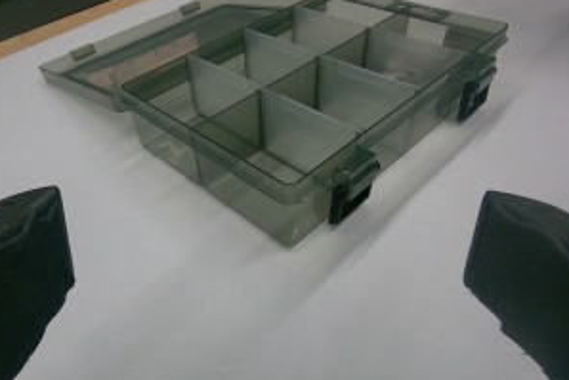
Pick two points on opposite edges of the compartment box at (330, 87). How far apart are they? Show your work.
Actual span ≈ 21.8 cm
Opposite edges: (161, 156), (495, 21)
Span in pixels = √((495 − 161)² + (156 − 21)²) = 360 px
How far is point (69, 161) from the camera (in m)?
0.261
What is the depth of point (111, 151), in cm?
26.5
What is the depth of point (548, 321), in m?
0.067
